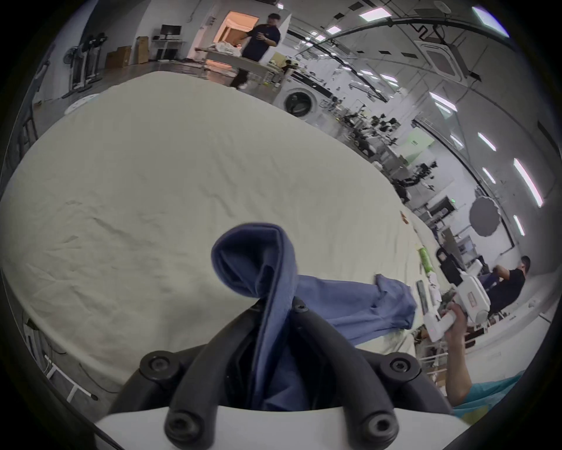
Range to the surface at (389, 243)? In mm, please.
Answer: The depth of the surface at (389, 243) is 576 mm.
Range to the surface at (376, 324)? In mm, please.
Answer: The z-distance from the camera to the surface at (376, 324) is 292 mm.
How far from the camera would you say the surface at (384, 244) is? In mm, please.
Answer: Seen from the camera, the surface at (384, 244) lies at a depth of 548 mm.
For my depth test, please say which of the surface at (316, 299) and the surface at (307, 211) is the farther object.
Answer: Checking the surface at (316, 299) against the surface at (307, 211), the farther from the camera turns out to be the surface at (307, 211).
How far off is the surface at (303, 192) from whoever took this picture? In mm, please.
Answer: The surface at (303, 192) lies at roughly 440 mm from the camera.
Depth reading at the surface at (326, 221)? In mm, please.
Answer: In this image, the depth of the surface at (326, 221) is roughly 422 mm.
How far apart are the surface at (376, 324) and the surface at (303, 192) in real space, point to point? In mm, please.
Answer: Measured point to point, the surface at (376, 324) and the surface at (303, 192) are 378 mm apart.
